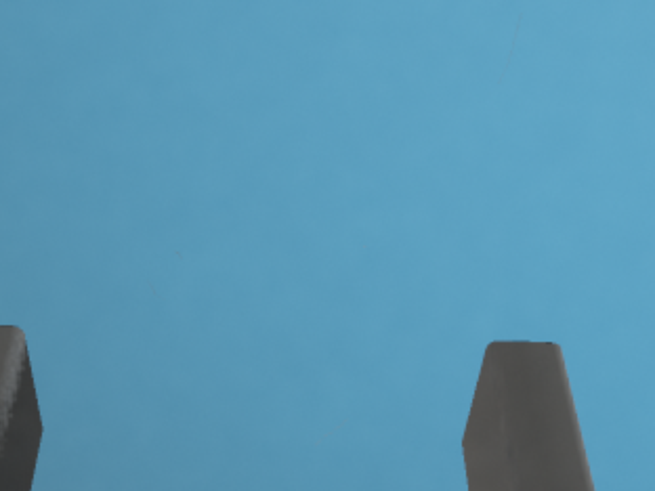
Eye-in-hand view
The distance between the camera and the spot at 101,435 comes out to 528 millimeters.
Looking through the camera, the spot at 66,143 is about 401 millimeters away.
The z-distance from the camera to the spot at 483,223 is 370 millimeters.
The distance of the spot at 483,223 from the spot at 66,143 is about 157 millimeters.
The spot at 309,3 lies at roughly 331 millimeters from the camera.
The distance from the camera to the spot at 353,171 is 370 millimeters.
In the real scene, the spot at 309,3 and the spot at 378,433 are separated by 205 millimeters, point to point.
